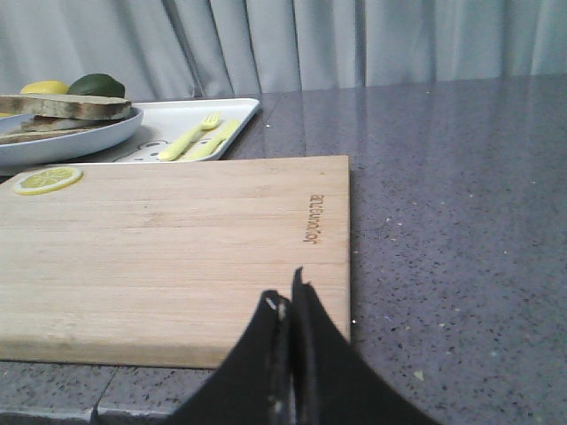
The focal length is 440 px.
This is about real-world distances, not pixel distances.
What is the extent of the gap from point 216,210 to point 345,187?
0.334ft

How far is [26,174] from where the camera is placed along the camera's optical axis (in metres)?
0.437

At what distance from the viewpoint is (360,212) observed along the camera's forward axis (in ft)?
1.113

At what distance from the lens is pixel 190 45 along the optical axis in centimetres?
74.2

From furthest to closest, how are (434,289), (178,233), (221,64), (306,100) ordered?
(221,64)
(306,100)
(178,233)
(434,289)

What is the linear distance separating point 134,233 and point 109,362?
0.107 m

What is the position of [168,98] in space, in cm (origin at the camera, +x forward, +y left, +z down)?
(79.8, 20.4, -18.9)

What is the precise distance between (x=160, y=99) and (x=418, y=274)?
2.183 feet

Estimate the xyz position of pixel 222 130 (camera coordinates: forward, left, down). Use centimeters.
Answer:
(55.1, 7.3, -9.1)

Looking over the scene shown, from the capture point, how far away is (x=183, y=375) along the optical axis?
0.208 m

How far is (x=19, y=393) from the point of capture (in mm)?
208

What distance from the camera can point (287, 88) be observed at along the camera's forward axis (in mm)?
760

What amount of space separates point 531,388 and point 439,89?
1.848 ft

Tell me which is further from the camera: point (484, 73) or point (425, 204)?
point (484, 73)

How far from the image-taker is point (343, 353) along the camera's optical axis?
0.254ft

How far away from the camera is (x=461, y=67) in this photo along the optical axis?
705 mm

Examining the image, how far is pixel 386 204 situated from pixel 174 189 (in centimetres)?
17.6

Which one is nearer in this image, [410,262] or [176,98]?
[410,262]

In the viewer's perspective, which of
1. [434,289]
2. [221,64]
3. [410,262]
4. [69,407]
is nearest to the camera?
[69,407]

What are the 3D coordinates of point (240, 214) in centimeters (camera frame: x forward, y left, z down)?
(31.6, 2.9, 0.9)

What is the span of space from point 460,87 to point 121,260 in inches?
23.02

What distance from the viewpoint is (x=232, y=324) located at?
214 mm

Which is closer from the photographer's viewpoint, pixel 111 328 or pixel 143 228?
pixel 111 328
